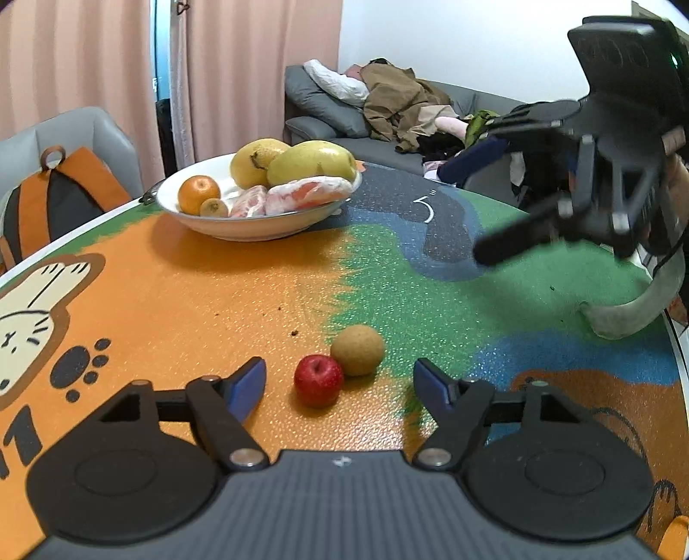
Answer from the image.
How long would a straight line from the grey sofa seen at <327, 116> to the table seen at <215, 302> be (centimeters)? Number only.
198.0
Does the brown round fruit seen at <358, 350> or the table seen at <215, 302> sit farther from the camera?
table
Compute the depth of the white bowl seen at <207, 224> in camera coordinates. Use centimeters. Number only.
22.5
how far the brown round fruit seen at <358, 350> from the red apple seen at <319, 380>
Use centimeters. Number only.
2.5
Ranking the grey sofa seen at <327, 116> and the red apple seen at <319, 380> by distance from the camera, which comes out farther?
grey sofa
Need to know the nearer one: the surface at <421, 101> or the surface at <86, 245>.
surface at <86, 245>
